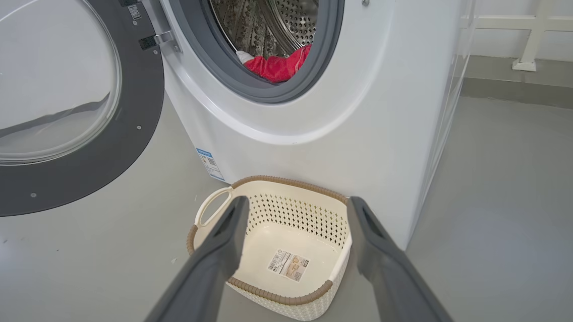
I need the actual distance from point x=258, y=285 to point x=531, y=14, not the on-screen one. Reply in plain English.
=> Roughly 127.3 cm.
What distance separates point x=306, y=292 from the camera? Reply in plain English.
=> 47.4 cm or so.
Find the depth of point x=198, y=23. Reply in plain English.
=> I'd say 50.1 cm.
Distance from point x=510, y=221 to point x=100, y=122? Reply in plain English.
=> About 87.6 cm apart.
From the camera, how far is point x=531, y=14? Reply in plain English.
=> I'd say 87.1 cm.
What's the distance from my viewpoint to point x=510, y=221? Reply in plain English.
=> About 52.4 cm from the camera.
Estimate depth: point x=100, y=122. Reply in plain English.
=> Depth: 47.7 cm.
